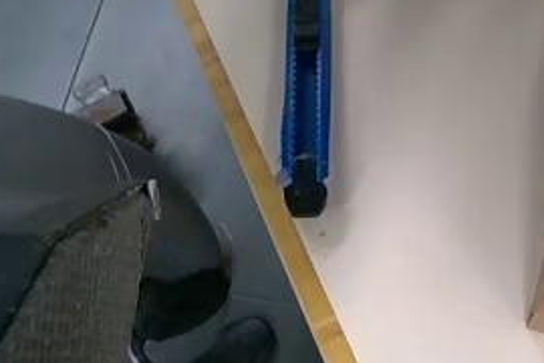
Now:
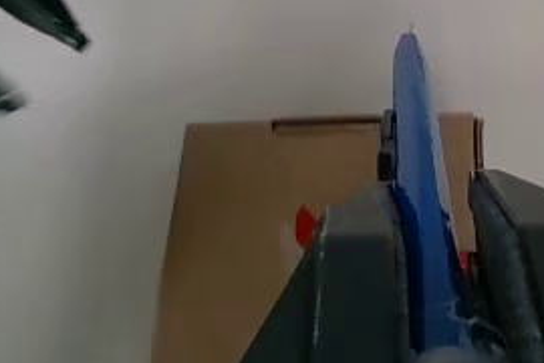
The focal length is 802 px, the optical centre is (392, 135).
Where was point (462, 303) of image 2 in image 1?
on the gripper
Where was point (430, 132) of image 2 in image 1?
on the gripper
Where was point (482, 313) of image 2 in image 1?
on the gripper
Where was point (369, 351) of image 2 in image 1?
on the gripper
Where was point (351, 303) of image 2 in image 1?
on the gripper
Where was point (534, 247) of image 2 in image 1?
on the gripper
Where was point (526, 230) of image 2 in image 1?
on the gripper
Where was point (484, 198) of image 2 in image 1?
on the gripper
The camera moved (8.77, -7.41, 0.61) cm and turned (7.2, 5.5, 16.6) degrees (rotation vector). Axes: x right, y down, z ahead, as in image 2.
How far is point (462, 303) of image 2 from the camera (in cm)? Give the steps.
In image 1: it moves with the camera, so can't triangulate
Estimated depth ≈ 7.4 cm
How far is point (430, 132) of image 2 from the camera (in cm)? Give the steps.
In image 1: it moves with the camera, so can't triangulate
Estimated depth ≈ 10.5 cm
